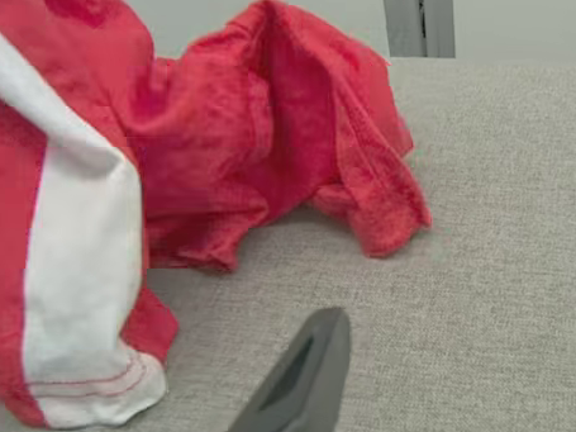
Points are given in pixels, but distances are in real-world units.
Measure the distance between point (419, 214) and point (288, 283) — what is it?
0.052 metres

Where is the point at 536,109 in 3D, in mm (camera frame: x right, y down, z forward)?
(122, -54, 299)

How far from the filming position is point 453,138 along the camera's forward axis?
0.933 ft

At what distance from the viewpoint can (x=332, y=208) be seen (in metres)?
0.232

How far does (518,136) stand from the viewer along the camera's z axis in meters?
0.277

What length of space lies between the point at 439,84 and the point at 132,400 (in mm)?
236

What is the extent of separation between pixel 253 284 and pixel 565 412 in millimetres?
115

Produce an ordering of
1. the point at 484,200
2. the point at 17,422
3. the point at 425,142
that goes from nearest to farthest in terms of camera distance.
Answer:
the point at 17,422, the point at 484,200, the point at 425,142

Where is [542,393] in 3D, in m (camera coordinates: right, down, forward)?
(0.071, 0.050, 0.164)

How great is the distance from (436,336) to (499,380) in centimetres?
2.6

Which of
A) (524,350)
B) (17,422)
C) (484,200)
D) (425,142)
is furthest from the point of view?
(425,142)

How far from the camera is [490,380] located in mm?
172

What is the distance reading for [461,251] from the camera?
0.219 meters

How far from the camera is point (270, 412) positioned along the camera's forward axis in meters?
0.083

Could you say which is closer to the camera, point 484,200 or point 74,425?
point 74,425

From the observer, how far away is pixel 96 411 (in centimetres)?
19.4

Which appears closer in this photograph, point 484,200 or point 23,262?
point 23,262

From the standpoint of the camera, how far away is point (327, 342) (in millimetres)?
95

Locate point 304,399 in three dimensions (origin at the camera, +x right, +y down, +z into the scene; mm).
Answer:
(2, 24, 83)

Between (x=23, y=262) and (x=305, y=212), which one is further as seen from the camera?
(x=305, y=212)

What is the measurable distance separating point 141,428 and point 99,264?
0.048 meters

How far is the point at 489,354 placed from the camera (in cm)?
18.0

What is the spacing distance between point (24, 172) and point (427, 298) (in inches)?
4.88
